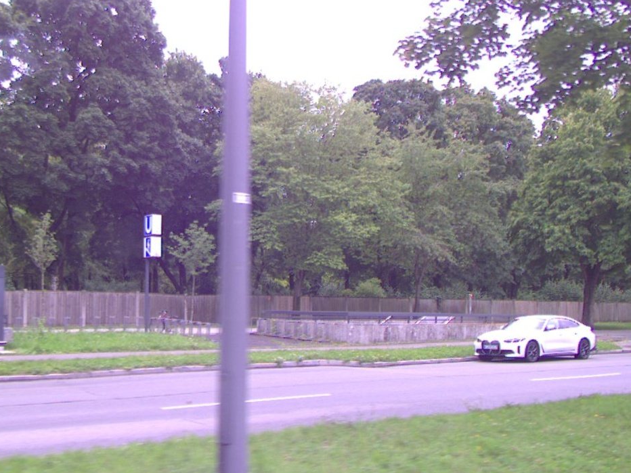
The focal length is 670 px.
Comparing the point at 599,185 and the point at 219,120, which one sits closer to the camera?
the point at 219,120

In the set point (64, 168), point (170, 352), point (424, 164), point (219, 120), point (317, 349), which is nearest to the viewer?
point (219, 120)

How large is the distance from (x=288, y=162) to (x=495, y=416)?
32.0 metres

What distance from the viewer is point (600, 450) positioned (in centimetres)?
632

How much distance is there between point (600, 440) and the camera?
21.6 ft

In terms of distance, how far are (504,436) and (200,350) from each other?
12147mm

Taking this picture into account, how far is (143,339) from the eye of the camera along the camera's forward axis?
19.4 meters

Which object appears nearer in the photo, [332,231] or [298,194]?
[298,194]

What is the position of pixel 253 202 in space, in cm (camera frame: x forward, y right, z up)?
(4117, -389, 197)

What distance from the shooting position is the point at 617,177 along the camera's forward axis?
43.6 m

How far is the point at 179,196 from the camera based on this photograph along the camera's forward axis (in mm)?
43536

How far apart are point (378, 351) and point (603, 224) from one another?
3048 centimetres

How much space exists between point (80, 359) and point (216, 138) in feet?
41.8

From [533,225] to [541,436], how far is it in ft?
116

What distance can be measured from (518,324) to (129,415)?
56.2 feet

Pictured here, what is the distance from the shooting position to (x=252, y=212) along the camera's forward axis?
3556 centimetres

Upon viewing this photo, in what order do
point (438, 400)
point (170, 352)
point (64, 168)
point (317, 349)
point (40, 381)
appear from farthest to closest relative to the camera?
point (64, 168) > point (317, 349) > point (170, 352) > point (40, 381) > point (438, 400)

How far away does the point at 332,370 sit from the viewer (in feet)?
50.8

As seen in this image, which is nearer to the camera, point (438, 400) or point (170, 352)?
point (438, 400)

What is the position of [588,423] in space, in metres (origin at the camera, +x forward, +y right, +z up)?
(7.49, 2.84, -1.91)

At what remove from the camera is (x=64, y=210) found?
36.6 m

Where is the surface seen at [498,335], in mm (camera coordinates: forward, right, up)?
(22408, 5735, -3078)

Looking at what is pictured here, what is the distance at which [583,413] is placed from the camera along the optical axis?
323 inches
